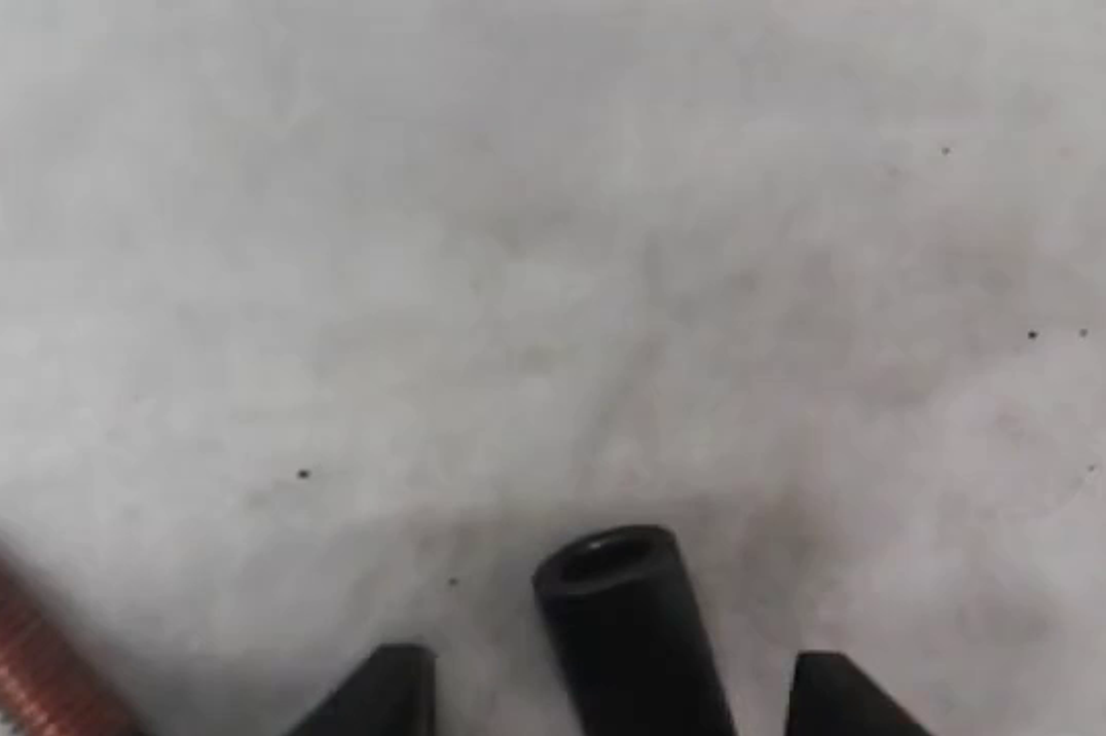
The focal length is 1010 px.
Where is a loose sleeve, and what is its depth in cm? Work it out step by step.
Location: (642, 681)
Edge pixels: (575, 707), (714, 663)
Span in pixels = √((714 − 575)² + (707 − 663)²) = 146 px
Real span ≈ 1.7 cm
Depth = focal length × real span ÷ span in pixels = 1010 × 1.7 ÷ 146 = 11.8 cm
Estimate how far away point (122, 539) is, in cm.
11.0
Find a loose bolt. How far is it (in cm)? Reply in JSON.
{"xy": [35, 669], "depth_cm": 10.4}
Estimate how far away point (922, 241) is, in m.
0.132
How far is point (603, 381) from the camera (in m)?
0.123
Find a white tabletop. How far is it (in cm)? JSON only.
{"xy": [806, 225], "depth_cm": 12.7}
